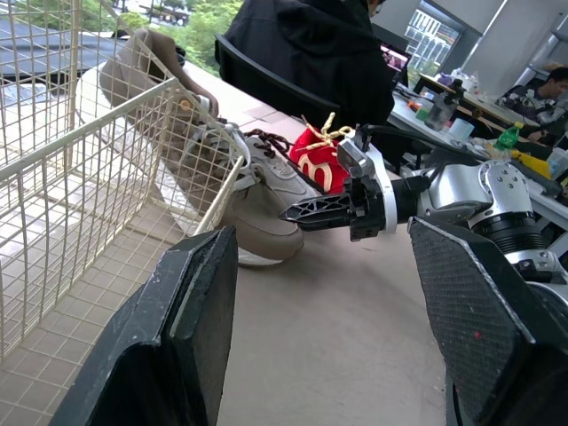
Q: Estimate the camera's range to the spot at x=134, y=253. (Unit: metres) A rough figure will do.
A: The camera is 0.28 meters from the spot at x=134, y=253.
Q: Estimate the distance from the camera to the spot at x=348, y=275. (Unit: metres) A rough figure will do.
A: Close to 0.38 meters.
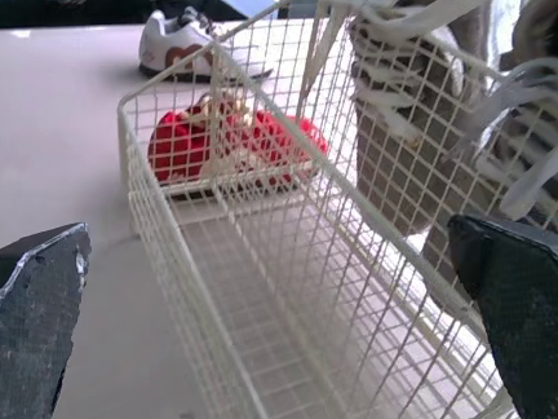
Q: Estimate the camera's range to the spot at x=266, y=360. (Unit: metres) A rough figure will do.
A: The camera is 0.31 meters from the spot at x=266, y=360.
Q: Estimate the distance from the camera to the spot at x=322, y=30. (Unit: metres) A rough figure will do.
A: Close to 0.32 meters.
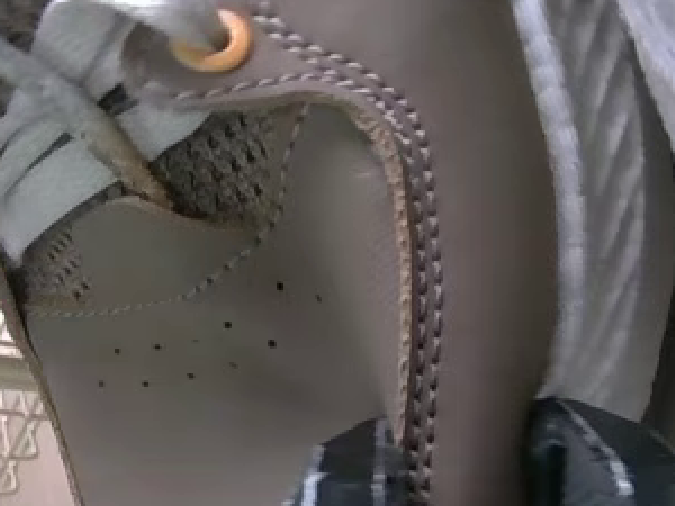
Q: Estimate the camera's range to the spot at x=183, y=394. (Unit: metres) A rough figure will do.
A: The camera is 0.14 meters from the spot at x=183, y=394.
Q: Estimate the distance from the camera to the spot at x=532, y=185. (Unit: metres) A rough figure will do.
A: Close to 0.10 meters.
